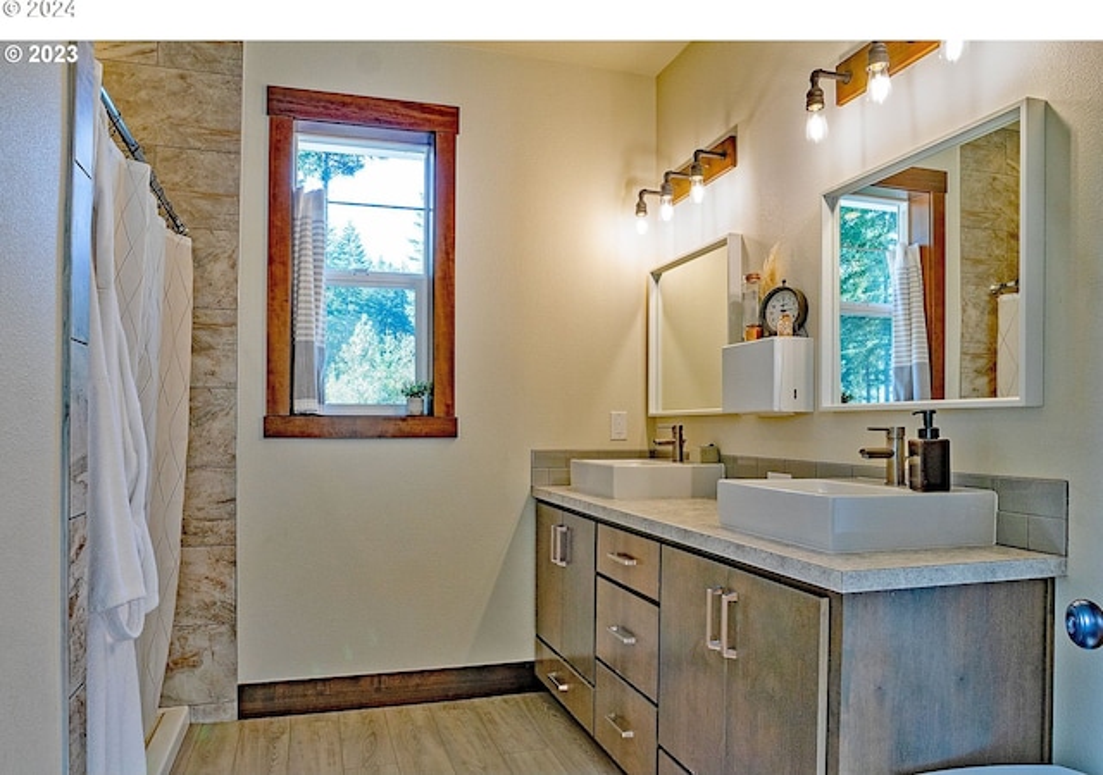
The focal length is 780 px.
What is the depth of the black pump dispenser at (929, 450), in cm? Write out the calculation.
Endpoints: (928, 409), (929, 492)
Real size ≈ 18.1 cm
Size in pixels = sqrt((929 - 928)^2 + (492 - 409)^2) = 83 px
Distance = focal length * real size / size in pixels = 780 * 18.1 / 83 = 170.1 cm
